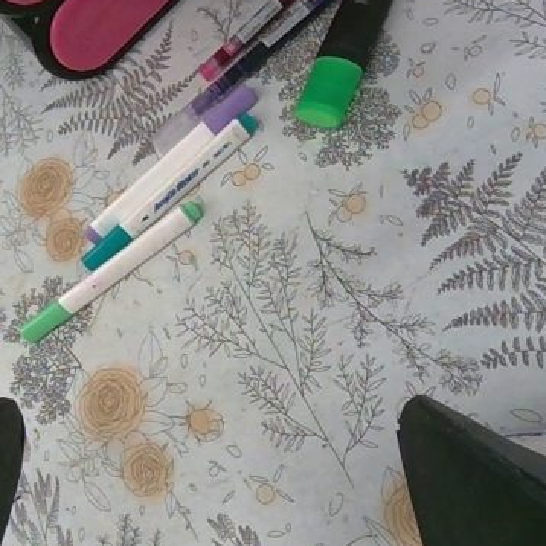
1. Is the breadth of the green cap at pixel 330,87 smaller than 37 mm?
Yes.
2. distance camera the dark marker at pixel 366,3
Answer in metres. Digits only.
0.343
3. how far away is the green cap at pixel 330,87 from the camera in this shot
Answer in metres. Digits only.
0.336
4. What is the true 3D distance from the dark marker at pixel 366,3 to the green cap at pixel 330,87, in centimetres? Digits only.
5.1
